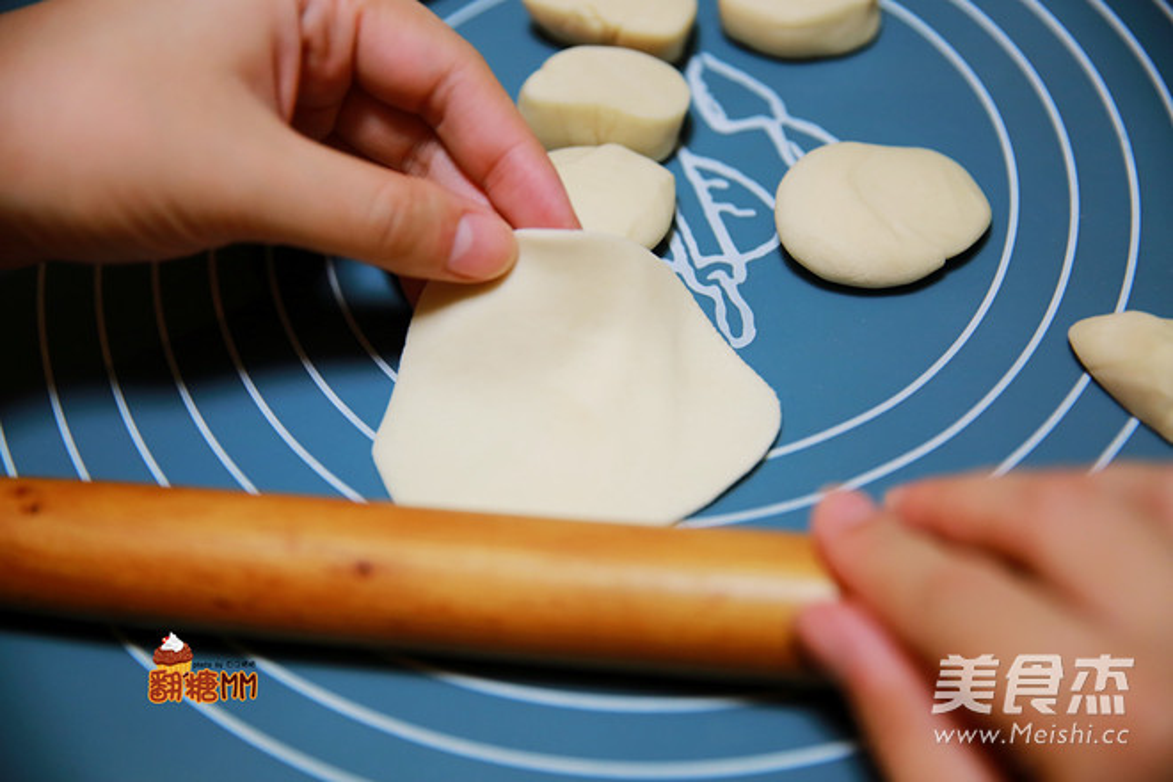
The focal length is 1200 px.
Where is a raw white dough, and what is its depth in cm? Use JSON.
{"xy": [571, 390], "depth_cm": 27.4}
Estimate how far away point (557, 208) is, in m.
0.30
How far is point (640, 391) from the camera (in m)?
0.27
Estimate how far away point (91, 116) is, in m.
0.25
